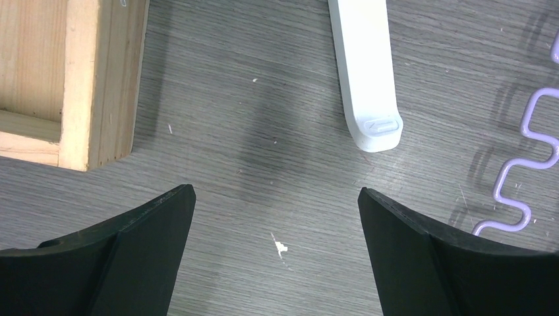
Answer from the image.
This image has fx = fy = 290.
what's the forward distance to the lavender wavy bar located at 548,91 from the fingertips along the gripper's axis
In cm, please. Digits only.
Answer: 6.5
From the jaws, how far left or right is the lavender wavy bar located at 548,91 in cm? Digits only. Use signs: + is right.
Answer: 17.3
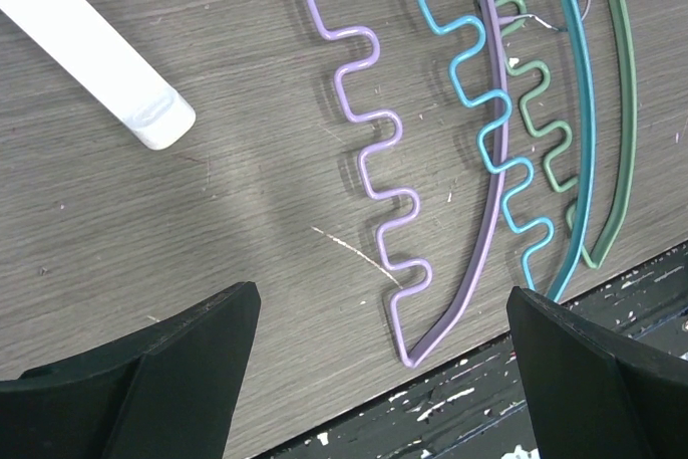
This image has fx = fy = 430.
what's the forward distance to the lavender wavy bar from the fingertips along the gripper's axis
In cm, please. Digits only.
Answer: 5.2
From the jaws, how far left or right is the lavender wavy bar in cm? Digits only. Positive means right.
Answer: 2.0
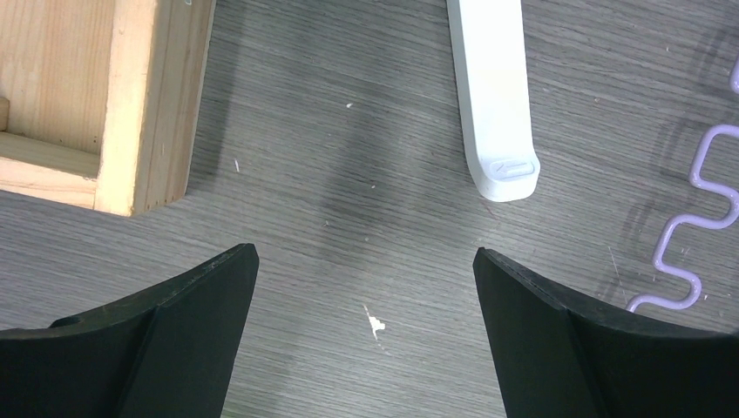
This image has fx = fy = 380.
what's the forward distance to the lavender wavy bar located at 724,130 from the fingertips along the gripper's axis
In cm, please. Digits only.
Answer: 6.8
From the jaws, how far left or right is the lavender wavy bar located at 724,130 in cm? Digits only. Positive means right.
Answer: 17.9
